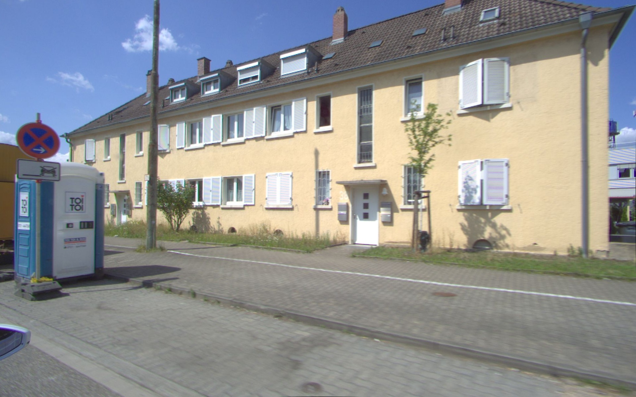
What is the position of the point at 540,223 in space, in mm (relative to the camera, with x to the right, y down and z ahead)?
(6271, 513, 9178)

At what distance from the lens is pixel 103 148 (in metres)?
21.2

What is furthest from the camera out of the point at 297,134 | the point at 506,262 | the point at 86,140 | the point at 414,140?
the point at 86,140

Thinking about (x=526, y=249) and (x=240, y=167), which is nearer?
(x=526, y=249)

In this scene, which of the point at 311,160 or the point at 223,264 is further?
the point at 311,160

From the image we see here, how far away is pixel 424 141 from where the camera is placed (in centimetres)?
901

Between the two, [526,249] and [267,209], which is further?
[267,209]

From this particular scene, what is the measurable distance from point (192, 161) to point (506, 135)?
14022 mm

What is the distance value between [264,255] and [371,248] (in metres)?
3.37

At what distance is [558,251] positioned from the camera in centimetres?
895

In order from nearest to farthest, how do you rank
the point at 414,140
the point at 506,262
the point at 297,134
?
the point at 506,262 < the point at 414,140 < the point at 297,134

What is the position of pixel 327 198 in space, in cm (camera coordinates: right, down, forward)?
(37, -21, 1270)

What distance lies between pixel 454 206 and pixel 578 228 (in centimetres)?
314

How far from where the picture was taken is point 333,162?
41.3ft

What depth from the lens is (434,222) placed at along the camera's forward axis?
10659mm

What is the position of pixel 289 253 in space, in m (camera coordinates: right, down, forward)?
(-0.88, 1.41, 9.70)

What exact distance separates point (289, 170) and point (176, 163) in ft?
24.4

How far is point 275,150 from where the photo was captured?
14.0 meters

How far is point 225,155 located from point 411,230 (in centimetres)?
938

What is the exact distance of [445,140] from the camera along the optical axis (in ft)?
34.5

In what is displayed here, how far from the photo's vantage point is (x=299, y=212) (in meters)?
13.3

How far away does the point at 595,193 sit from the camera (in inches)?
337

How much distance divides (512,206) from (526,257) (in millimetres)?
1534
